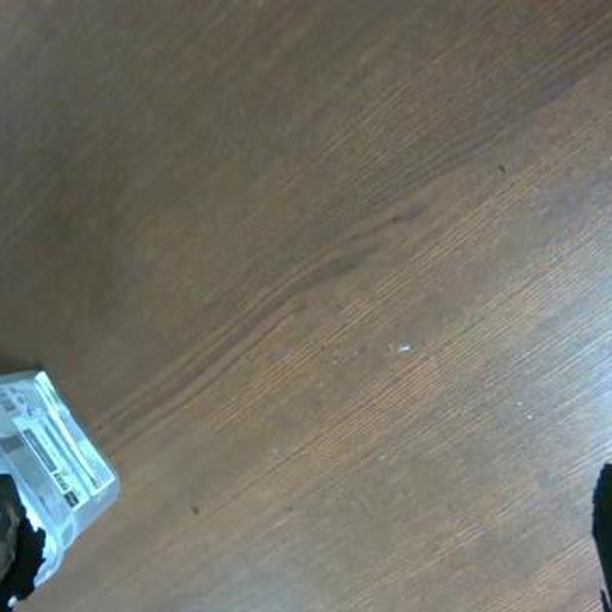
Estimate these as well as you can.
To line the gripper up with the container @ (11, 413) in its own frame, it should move 17.4 cm to the left and 13.3 cm down.
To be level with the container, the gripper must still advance 21.0 cm.
